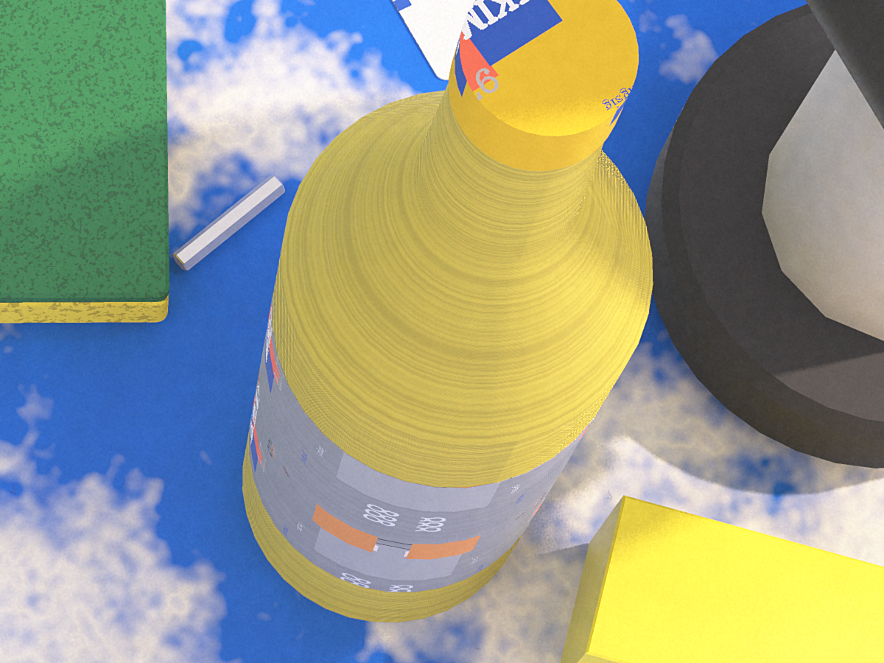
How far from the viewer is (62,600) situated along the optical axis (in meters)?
0.753

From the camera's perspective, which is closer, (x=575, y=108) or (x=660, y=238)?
(x=575, y=108)

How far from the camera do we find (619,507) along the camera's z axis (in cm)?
72.1

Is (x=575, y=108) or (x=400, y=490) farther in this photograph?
(x=400, y=490)

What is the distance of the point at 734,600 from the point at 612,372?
5.71 inches

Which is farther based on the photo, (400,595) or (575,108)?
(400,595)

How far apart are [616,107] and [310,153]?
31.9cm

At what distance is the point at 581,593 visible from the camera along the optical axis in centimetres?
75.6

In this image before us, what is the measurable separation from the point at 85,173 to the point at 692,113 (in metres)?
0.160

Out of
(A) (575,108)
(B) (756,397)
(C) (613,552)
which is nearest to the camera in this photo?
(A) (575,108)

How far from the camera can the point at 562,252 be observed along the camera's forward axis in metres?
0.546

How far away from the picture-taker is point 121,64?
769mm

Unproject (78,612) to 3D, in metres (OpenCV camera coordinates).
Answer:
(-0.094, 0.072, 0.752)

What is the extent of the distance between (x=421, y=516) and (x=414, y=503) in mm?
11

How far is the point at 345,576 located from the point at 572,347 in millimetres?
165

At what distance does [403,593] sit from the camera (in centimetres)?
72.4

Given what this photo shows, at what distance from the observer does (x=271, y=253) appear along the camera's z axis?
2.577ft

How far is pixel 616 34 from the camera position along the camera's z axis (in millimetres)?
486

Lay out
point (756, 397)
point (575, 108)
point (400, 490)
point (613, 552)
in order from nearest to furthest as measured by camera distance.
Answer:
point (575, 108) < point (400, 490) < point (613, 552) < point (756, 397)

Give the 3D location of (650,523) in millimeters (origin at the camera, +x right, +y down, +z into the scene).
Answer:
(51, 47, 719)

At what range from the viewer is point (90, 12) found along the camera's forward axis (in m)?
0.773

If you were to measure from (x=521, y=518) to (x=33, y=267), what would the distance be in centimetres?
15.3

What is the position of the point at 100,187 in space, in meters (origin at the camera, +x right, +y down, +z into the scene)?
(-0.089, -0.037, 0.759)
